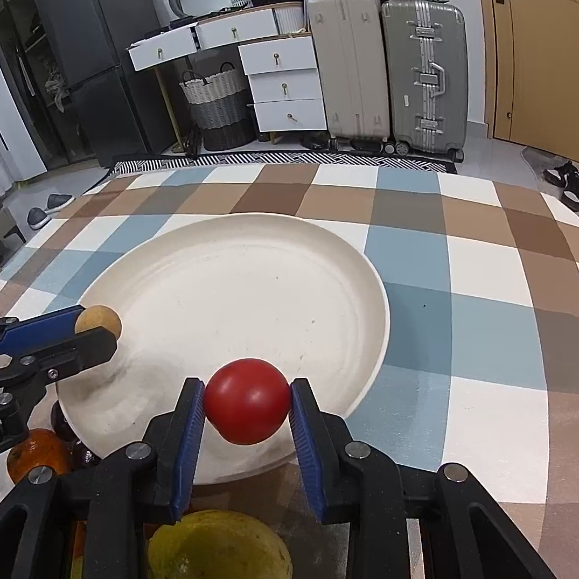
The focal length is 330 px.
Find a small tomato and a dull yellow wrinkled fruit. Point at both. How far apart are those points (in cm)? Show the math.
Small tomato: at (247, 400), depth ≈ 11.4 cm
Dull yellow wrinkled fruit: at (222, 563), depth ≈ 9.2 cm
Offset across the image ≈ 5.9 cm
Depth offset = 11.4 − 9.2 = 2.2 cm
Total distance = √(offset across the image² + depth offset²) = √(5.9² + 2.2²) = 6.3 cm
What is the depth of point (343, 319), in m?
0.21
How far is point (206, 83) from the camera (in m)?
1.51
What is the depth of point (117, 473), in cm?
6.7
